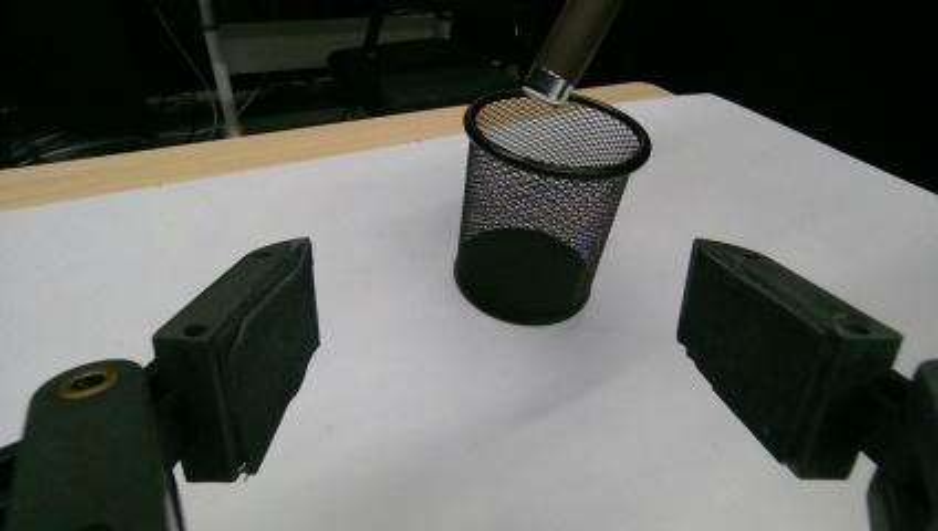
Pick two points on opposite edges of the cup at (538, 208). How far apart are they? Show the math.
Real span ≈ 7.4 cm
Endpoints: (463, 203), (613, 214)
Span in the image = √((613 − 463)² + (214 − 203)²) = 150 px
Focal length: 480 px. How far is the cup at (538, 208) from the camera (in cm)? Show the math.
Depth = focal length × real span ÷ span in the image = 480 × 7.4 ÷ 150 = 23.7 cm
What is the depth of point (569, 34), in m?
0.176
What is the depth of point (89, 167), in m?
0.374
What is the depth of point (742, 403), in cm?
8.7
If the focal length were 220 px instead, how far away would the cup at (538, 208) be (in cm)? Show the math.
Depth = focal length × real span ÷ span in the image = 220 × 7.4 ÷ 150 = 10.9 cm
